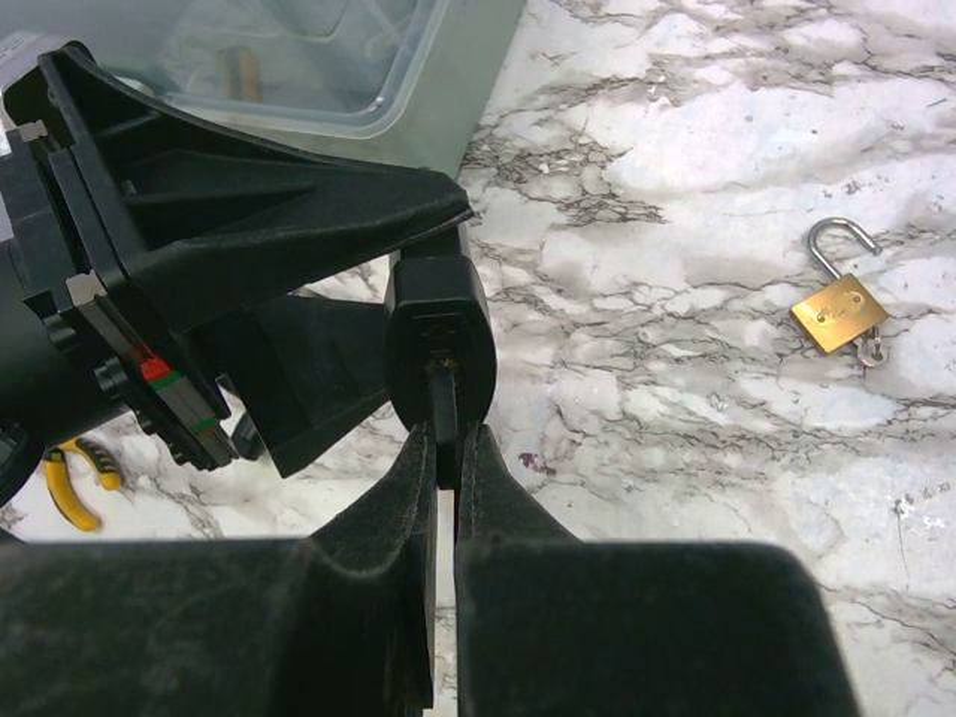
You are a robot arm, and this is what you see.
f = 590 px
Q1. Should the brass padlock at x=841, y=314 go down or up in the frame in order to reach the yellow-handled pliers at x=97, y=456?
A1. Down

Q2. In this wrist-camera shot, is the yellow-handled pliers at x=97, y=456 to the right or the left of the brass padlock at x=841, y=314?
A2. Left

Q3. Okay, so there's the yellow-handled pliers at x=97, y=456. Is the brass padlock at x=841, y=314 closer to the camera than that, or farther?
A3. Closer

